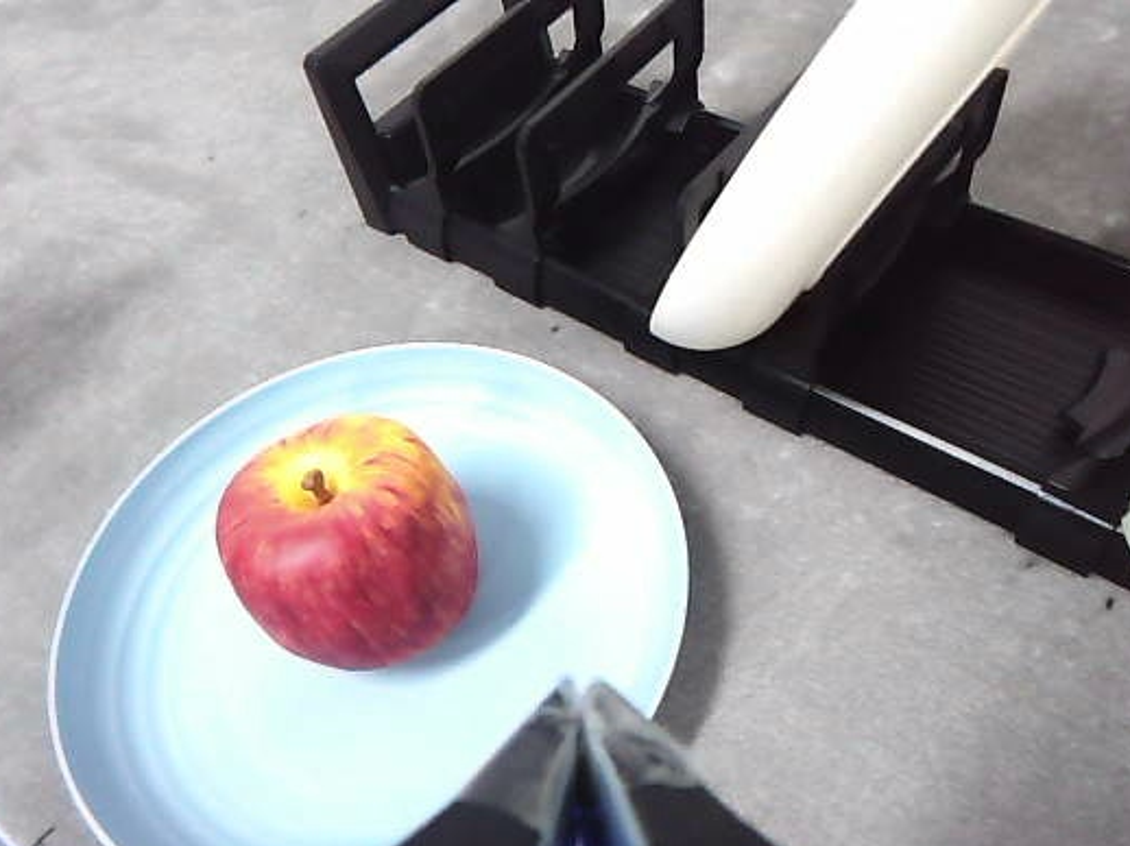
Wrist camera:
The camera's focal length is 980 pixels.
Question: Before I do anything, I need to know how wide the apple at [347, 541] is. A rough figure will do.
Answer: Probably around 7 cm.

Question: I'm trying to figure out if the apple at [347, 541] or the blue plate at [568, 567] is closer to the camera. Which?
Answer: The apple is closer.

